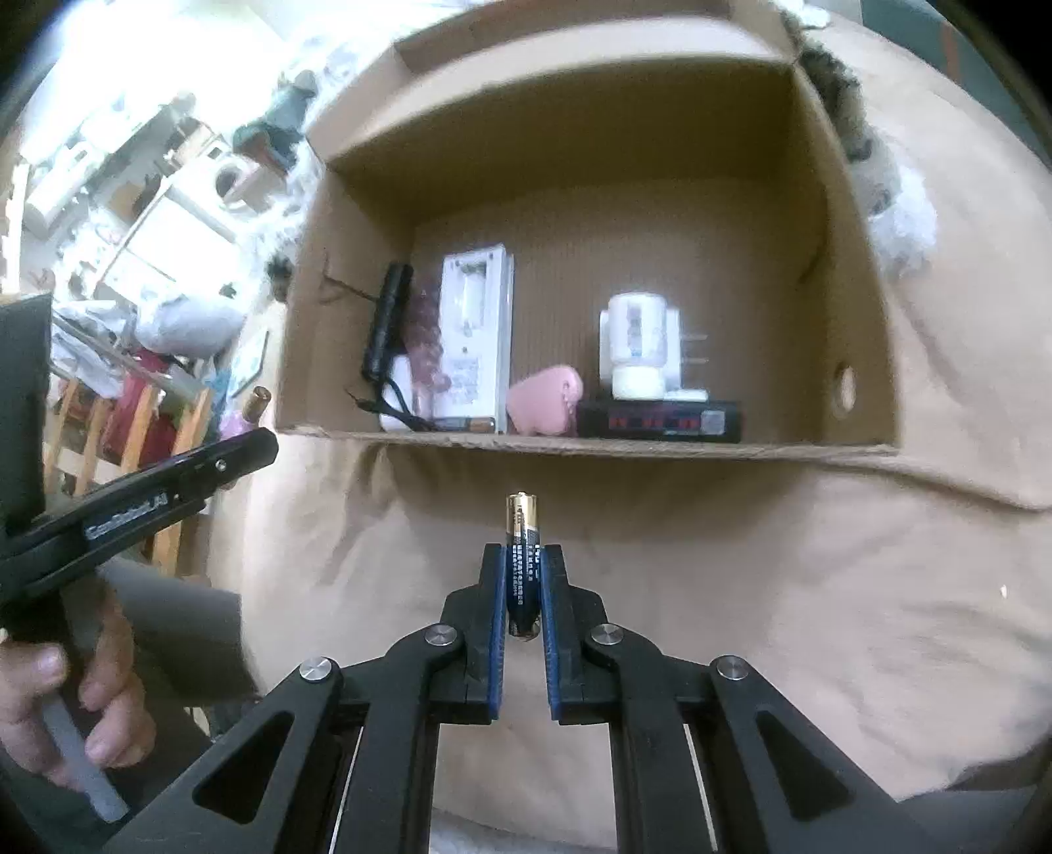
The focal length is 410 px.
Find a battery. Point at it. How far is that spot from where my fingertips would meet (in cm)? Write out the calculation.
Where the fingertips would meet: pixel (527, 566), depth ≈ 12.9 cm
Battery: pixel (522, 559), depth ≈ 11.3 cm
Ahead = object depth - fingertip depth = 11.3 - 12.9 = -1.6 cm
Right of the fingertips ≈ -0.2 cm
Down from the fingertips ≈ -0.7 cm
Straight-line distance = √(ahead² + right² + down²) = √((-1.6)² + (-0.2)² + (-0.7)²) = 1.8 cm
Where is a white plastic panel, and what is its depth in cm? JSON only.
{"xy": [476, 328], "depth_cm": 24.1}
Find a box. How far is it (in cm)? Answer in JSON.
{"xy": [630, 447], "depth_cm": 13.2}
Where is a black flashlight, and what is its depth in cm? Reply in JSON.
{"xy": [385, 322], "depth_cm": 25.4}
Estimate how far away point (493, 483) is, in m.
0.235
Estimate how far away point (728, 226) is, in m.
0.196
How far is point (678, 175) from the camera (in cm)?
19.9
